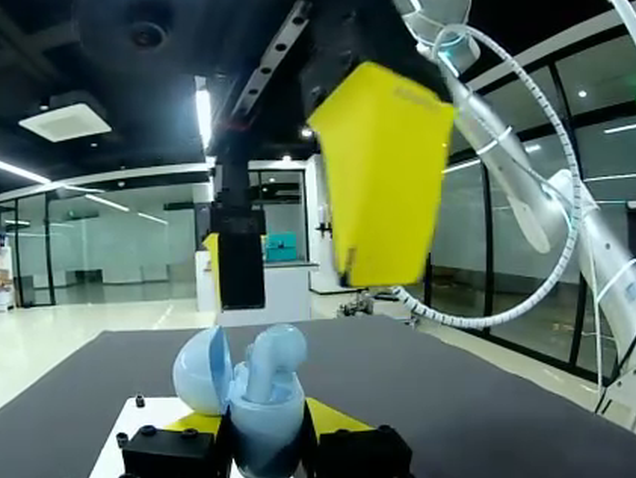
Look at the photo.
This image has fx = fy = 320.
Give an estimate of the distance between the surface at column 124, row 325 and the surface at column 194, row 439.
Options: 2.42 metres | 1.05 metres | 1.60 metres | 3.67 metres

3.67 metres

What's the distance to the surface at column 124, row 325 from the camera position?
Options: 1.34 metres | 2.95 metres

2.95 metres

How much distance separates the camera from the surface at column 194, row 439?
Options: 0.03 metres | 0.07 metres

0.07 metres

